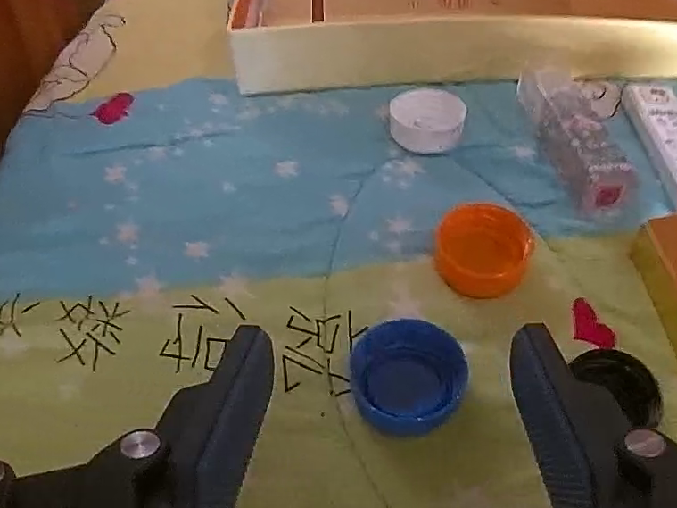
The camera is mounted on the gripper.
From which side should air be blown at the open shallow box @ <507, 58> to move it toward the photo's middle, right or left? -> right
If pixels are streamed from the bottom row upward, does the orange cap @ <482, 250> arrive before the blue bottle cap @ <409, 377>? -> no
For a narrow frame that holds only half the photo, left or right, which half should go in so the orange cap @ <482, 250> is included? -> right
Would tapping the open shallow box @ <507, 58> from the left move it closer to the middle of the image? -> no
